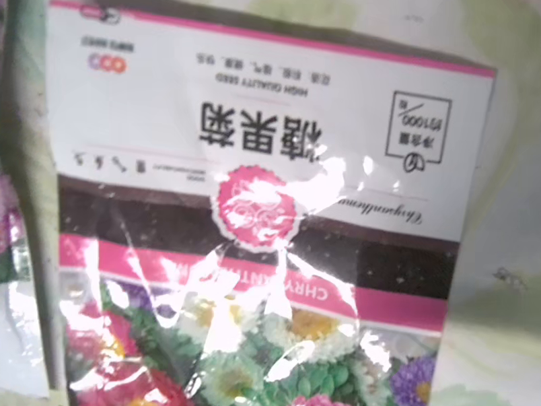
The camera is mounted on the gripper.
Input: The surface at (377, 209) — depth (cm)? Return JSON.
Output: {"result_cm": 12.0}
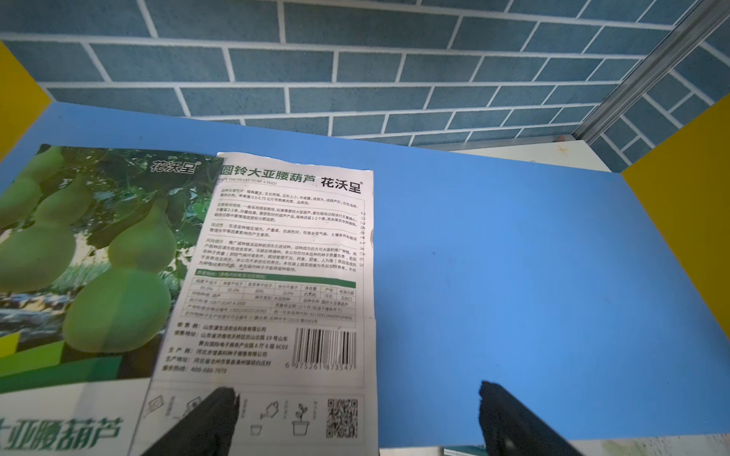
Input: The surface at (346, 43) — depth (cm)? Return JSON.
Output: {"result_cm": 29.7}
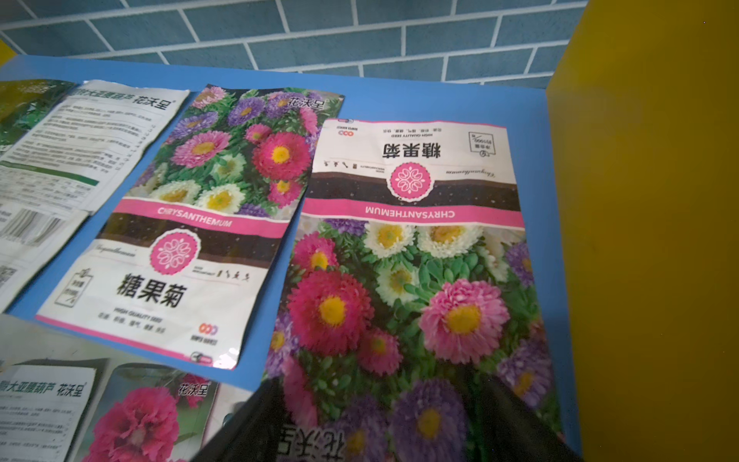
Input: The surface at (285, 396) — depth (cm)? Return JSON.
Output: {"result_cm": 9.3}
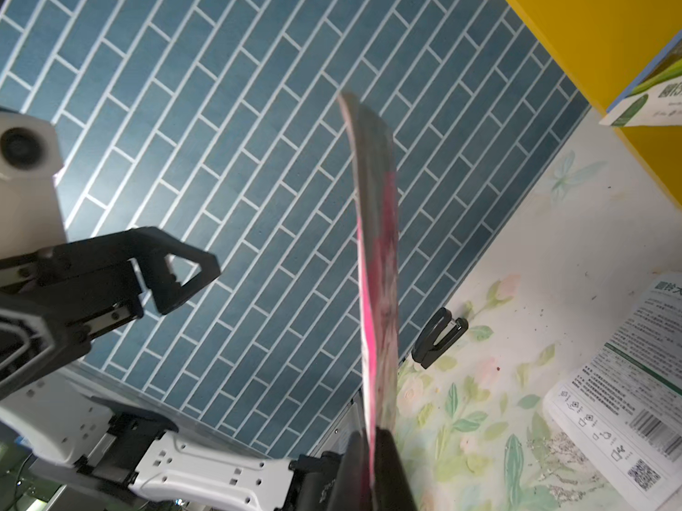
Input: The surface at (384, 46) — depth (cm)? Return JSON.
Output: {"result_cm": 55.7}
